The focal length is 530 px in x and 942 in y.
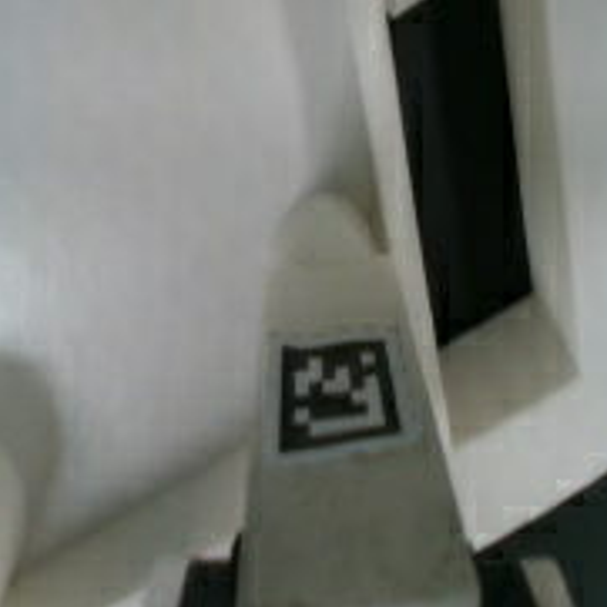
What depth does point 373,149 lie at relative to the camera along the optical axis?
0.396 feet

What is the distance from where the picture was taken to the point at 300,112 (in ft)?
0.459

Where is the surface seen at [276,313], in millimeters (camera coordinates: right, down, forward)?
(-5, 1, 101)

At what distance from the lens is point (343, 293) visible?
0.105 meters

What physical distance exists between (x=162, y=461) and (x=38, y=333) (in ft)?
0.132

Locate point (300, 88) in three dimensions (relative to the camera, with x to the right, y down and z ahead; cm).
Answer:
(-0.1, -3.2, 13.8)

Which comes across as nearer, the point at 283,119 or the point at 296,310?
the point at 296,310

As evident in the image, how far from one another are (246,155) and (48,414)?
0.242ft

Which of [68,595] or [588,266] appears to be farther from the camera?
[68,595]

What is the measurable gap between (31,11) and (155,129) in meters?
0.032

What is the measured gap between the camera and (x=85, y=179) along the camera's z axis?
14.3 cm

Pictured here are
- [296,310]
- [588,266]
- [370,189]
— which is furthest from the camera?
[370,189]

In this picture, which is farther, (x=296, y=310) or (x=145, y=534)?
(x=145, y=534)

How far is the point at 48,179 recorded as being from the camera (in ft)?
0.468

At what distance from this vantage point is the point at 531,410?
0.435ft

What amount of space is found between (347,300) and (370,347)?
0.012 metres

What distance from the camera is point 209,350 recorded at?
0.155 m

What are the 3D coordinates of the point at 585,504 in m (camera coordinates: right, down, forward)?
(0.094, 0.038, 0.175)

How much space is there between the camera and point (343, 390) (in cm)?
8.6

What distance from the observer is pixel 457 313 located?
6.19 inches

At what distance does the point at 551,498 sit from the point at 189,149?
0.358ft

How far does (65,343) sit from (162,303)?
0.029 m

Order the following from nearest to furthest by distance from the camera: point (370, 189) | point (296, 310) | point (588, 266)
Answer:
point (296, 310)
point (588, 266)
point (370, 189)
